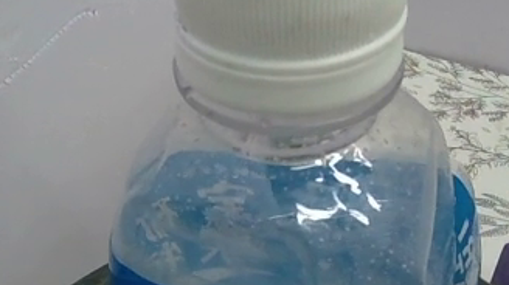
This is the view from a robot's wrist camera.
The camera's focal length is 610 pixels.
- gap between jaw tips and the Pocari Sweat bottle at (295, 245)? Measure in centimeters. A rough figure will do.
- 6 cm
